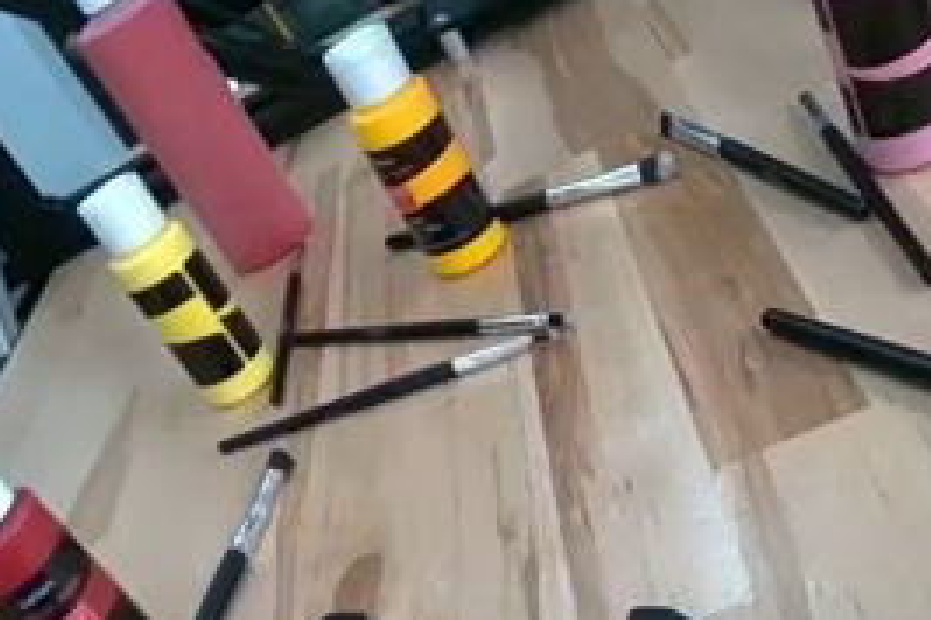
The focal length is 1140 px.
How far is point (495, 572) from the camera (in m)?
0.322
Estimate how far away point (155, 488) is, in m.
0.462
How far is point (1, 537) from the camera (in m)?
0.316
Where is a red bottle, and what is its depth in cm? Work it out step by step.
Position in the image: (141, 47)
Edge pixels: (140, 134), (223, 75)
Span in pixels = √((223 - 140)² + (134 - 75)²) = 102 px
True span ≈ 4.8 cm
Distance = focal length · true span / span in pixels = 1140 · 4.8 / 102 = 53.6 cm
